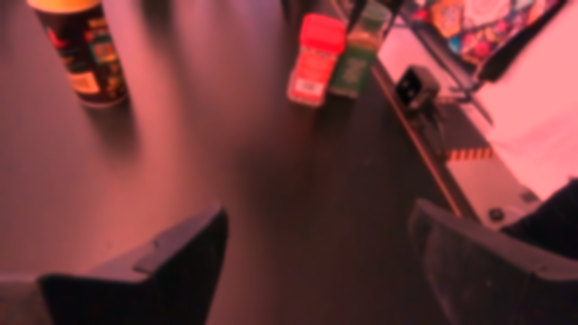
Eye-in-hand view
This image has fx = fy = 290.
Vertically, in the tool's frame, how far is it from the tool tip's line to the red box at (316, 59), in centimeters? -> Up: 5.7 cm
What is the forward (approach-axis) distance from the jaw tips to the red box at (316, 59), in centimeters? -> 23.4 cm
